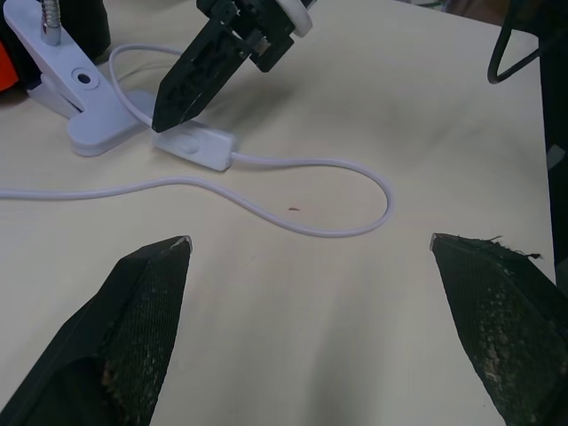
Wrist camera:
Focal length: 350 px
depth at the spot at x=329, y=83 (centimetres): 33.5
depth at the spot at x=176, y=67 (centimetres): 20.9
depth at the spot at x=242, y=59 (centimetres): 20.8
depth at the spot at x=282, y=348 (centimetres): 16.3
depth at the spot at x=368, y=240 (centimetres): 21.3
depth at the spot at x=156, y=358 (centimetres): 7.6
